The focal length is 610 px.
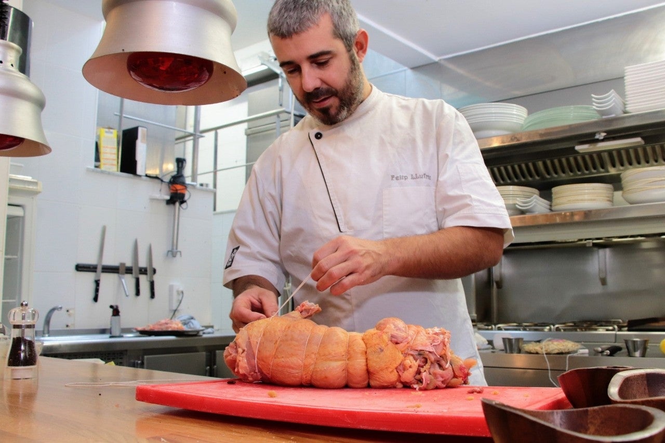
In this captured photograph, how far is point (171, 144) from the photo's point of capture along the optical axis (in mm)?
5660

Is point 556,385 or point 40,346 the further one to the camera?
point 556,385

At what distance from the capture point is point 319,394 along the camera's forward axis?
3.37 feet

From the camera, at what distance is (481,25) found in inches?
166

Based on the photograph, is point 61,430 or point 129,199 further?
point 129,199

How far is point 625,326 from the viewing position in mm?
3365

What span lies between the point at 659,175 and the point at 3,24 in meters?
2.97

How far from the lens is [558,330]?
3.48m

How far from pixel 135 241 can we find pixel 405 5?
2.83 meters

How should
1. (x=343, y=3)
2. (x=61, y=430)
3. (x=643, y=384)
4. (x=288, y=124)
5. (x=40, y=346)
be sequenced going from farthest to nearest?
(x=288, y=124) > (x=40, y=346) > (x=343, y=3) > (x=61, y=430) > (x=643, y=384)

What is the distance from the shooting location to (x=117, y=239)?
4.97 metres

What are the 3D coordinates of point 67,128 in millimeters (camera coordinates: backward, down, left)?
(-4852, -739, 2103)

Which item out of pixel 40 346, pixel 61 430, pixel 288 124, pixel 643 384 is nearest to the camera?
pixel 643 384

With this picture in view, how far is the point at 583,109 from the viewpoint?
11.1 feet

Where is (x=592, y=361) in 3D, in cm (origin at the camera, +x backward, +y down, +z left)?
(-281, 64, -120)

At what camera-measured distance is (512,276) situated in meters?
4.08

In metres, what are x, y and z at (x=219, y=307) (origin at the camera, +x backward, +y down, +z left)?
(-6.88, 0.97, 1.27)

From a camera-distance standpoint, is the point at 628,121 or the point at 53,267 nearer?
the point at 628,121

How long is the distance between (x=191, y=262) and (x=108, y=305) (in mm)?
907

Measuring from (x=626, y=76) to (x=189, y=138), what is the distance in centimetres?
512

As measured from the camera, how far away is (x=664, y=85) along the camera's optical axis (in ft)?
10.1

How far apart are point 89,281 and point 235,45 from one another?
11.1 ft

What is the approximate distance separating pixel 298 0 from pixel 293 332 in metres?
0.93
